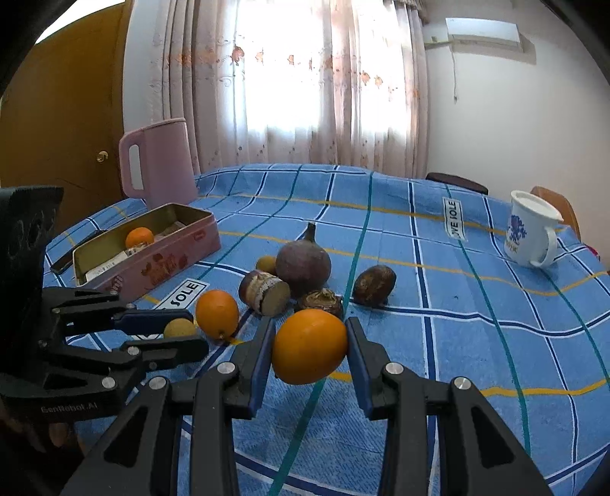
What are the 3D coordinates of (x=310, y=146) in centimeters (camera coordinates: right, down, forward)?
(1.7, -73.0, 135.0)

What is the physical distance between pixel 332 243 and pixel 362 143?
5.178ft

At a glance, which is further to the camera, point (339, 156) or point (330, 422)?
point (339, 156)

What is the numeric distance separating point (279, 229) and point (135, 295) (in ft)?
0.709

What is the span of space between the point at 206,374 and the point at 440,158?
266.3 centimetres

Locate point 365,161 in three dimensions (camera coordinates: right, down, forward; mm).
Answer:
(445, -776, 1647)

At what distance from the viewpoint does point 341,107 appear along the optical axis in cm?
128.4

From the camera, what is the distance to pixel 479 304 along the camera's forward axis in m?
0.185

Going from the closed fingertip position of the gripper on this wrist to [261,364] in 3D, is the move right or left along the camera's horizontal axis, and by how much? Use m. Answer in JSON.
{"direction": "left", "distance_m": 0.019}

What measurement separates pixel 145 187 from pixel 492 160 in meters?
2.593

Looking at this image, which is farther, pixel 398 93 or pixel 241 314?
pixel 398 93

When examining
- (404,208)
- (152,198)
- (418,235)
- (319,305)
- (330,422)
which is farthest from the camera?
(152,198)

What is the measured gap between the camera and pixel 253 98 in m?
0.985

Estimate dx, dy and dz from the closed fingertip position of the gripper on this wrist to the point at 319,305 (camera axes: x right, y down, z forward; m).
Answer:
(0.008, -0.004, 0.045)

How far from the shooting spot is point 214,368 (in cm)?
7.6

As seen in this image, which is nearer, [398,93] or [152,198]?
[152,198]

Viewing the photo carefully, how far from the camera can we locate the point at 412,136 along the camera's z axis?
6.016 ft

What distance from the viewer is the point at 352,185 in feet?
1.375

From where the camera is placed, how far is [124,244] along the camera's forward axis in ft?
0.965

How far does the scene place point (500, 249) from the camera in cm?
28.6

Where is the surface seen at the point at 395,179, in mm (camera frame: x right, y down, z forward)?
(163, -154, 394)

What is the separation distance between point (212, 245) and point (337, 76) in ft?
4.852

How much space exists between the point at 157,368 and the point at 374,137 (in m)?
1.918

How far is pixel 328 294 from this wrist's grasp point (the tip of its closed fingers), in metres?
0.055

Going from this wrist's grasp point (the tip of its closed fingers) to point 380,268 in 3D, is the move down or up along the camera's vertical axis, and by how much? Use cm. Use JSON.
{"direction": "up", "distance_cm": 3.1}

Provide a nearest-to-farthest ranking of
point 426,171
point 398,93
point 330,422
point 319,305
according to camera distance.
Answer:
point 330,422 < point 319,305 < point 398,93 < point 426,171

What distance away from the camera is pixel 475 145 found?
1661 millimetres
